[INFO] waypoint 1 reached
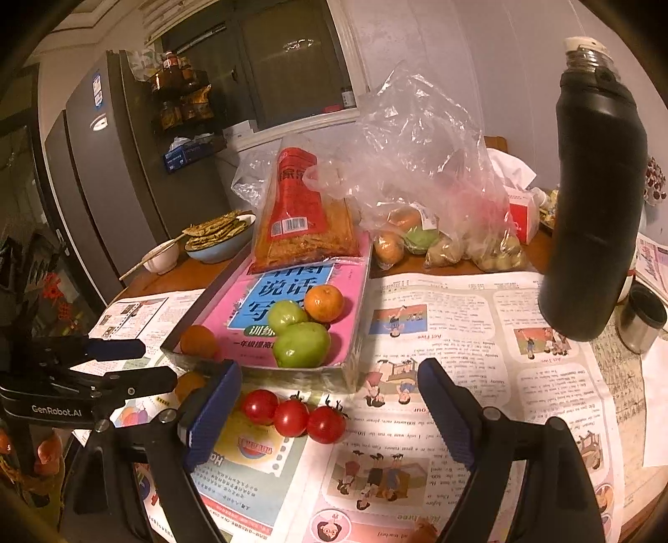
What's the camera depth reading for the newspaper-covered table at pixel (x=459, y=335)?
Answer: 22.9 cm
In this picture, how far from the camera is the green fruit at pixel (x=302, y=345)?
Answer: 20.8 cm
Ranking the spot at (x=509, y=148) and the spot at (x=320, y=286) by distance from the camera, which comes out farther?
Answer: the spot at (x=509, y=148)
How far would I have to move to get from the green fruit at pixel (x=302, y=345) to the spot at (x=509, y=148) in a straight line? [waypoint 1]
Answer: 134.1 cm
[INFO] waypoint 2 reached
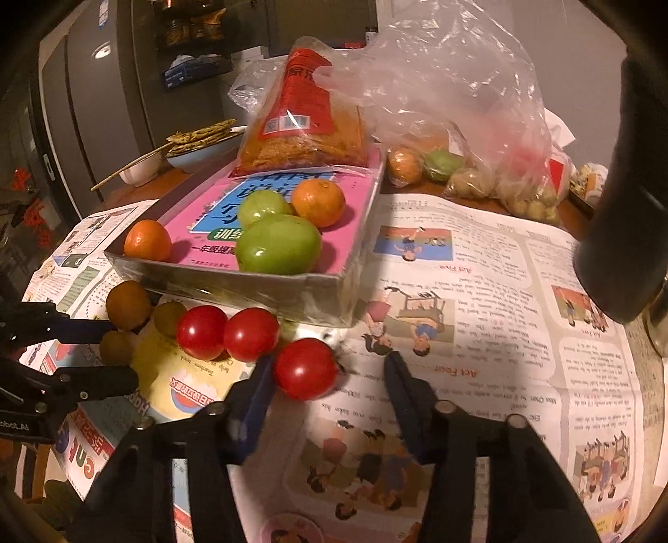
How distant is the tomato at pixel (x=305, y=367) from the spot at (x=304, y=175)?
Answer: 25.6 cm
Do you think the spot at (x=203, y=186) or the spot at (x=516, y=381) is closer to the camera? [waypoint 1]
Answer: the spot at (x=516, y=381)
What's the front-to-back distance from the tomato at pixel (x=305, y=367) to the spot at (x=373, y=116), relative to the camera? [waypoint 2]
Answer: 14.9 cm
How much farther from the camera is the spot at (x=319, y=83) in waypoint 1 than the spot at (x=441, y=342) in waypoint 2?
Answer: 90.4 cm
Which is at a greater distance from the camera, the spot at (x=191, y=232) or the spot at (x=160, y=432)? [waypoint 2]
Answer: the spot at (x=191, y=232)
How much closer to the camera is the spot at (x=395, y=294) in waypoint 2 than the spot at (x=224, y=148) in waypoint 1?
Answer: 96.5 cm
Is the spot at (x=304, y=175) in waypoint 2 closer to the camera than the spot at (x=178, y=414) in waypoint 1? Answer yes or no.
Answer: no
